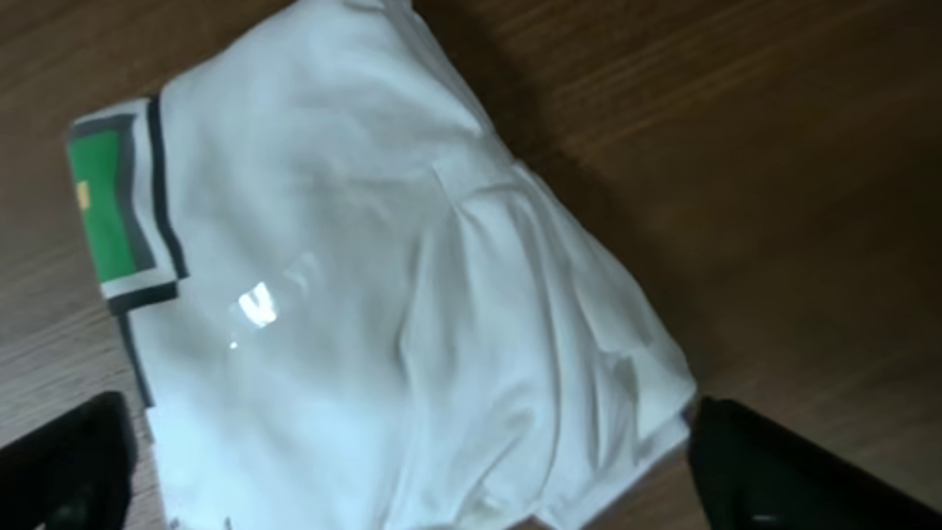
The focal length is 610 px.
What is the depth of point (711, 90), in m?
0.206
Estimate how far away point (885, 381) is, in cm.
18.7
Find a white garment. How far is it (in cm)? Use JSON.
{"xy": [422, 385], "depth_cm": 18.3}
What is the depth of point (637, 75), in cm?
21.1
